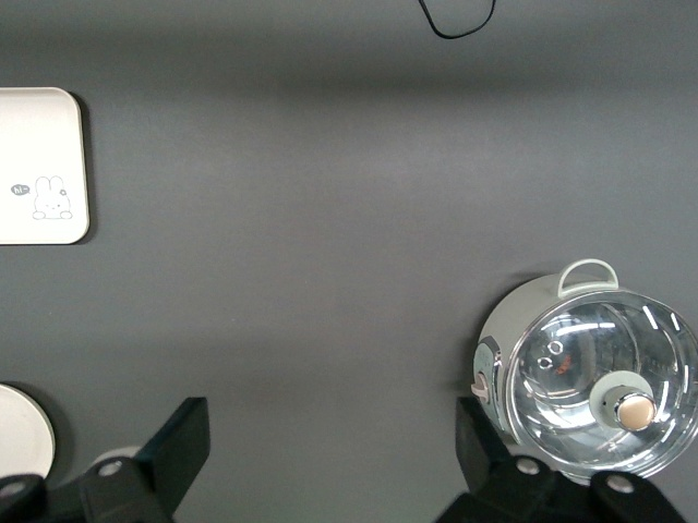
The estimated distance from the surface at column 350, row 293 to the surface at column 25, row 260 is 0.493 m.
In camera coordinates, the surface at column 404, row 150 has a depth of 0.601 m.
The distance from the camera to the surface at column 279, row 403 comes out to 0.648 m.
